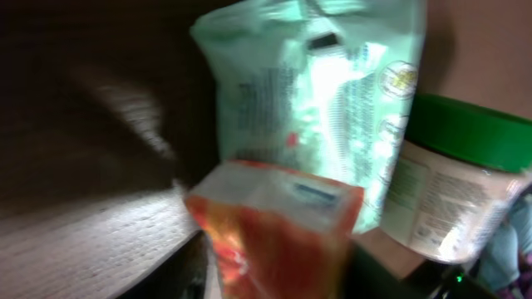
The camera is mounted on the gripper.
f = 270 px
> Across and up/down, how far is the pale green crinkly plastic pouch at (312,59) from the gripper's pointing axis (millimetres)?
15 mm to the right, 61 mm up
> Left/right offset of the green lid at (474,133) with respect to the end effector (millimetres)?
100 mm to the right
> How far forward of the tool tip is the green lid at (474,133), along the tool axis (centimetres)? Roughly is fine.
5 cm
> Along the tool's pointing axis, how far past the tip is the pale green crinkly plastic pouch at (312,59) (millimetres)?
17 mm
